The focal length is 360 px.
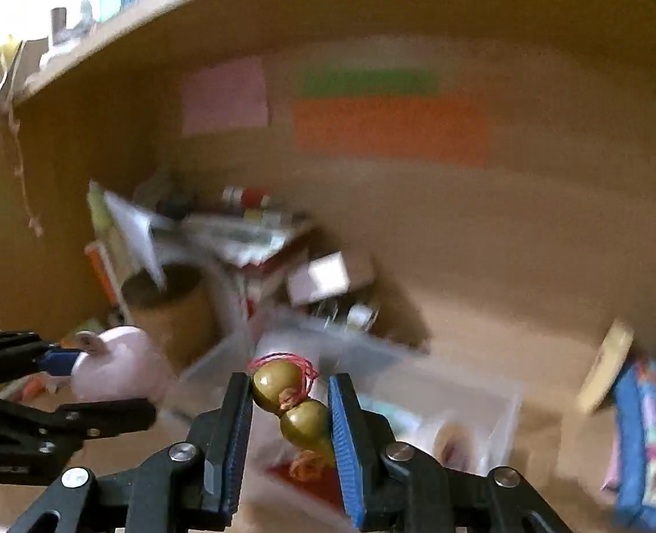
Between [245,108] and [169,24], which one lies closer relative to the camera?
[169,24]

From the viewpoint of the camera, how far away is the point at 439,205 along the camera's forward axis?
34.3 cm

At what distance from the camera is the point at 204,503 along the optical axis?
0.060 meters

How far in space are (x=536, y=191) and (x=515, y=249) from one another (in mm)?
62

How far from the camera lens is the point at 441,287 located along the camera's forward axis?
0.377 metres

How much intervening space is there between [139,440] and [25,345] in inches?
7.00

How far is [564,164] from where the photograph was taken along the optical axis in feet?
0.863

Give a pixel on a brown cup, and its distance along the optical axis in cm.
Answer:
(172, 305), 31.9 cm

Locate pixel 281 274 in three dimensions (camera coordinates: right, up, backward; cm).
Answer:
(-4.9, -0.8, -37.5)

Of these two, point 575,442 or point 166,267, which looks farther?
point 166,267

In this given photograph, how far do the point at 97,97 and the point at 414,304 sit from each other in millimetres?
502

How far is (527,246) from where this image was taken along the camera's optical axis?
313 millimetres

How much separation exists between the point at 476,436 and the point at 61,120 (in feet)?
1.842

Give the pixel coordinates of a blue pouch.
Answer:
[649, 433]

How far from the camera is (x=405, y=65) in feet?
0.963

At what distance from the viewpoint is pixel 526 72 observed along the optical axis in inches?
9.60

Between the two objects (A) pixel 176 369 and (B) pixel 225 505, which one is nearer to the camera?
(B) pixel 225 505

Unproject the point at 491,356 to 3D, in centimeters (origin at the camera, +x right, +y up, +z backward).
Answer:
(19.3, -10.0, -37.5)

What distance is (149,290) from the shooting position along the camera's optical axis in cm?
32.9

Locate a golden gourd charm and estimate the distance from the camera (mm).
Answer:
(293, 401), 114 mm
